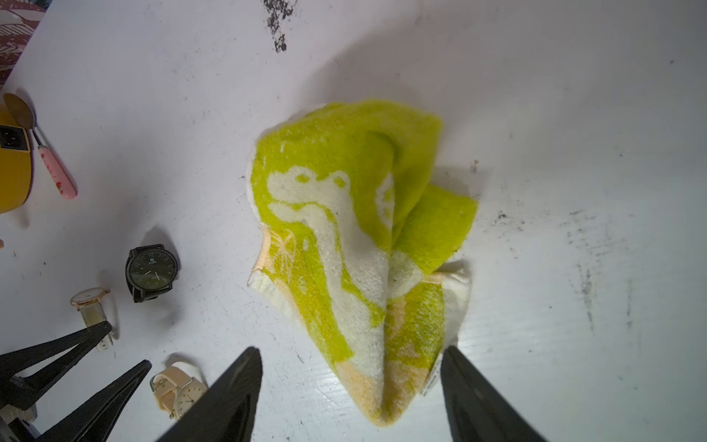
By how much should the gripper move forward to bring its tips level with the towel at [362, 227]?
The approach-axis offset between the TCP and the towel at [362, 227] is 1.7 in.
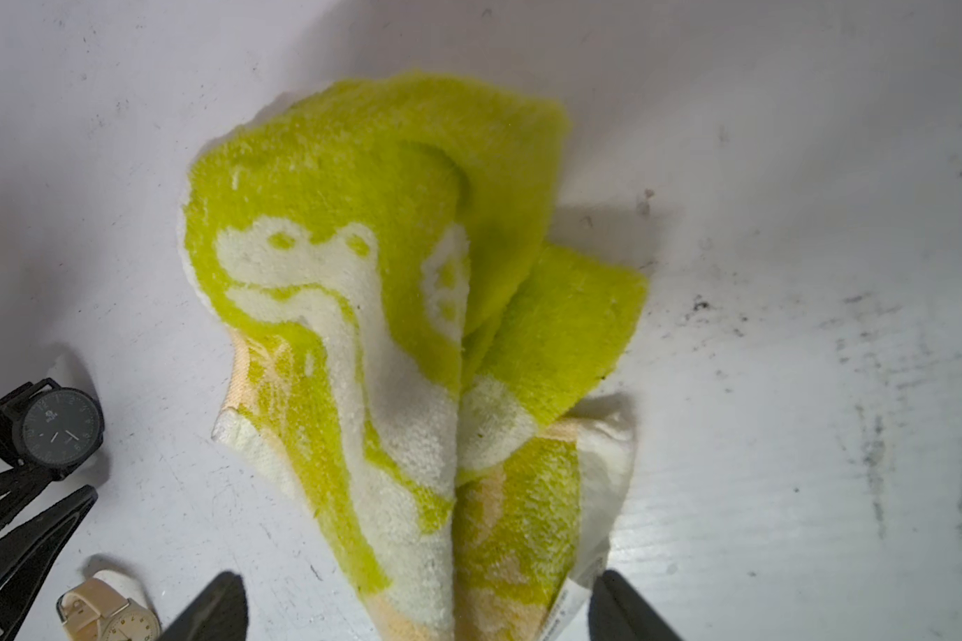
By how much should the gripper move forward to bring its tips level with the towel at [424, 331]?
The approach-axis offset between the TCP and the towel at [424, 331] is 1.4 in.
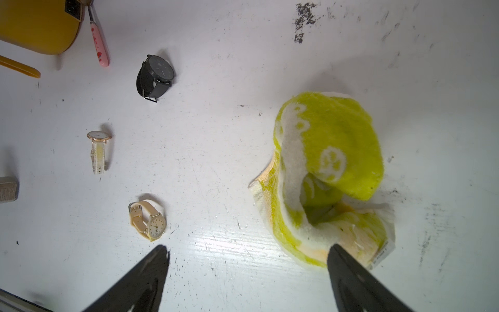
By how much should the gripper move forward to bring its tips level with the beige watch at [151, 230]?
The approach-axis offset between the TCP and the beige watch at [151, 230] is 5.2 in.
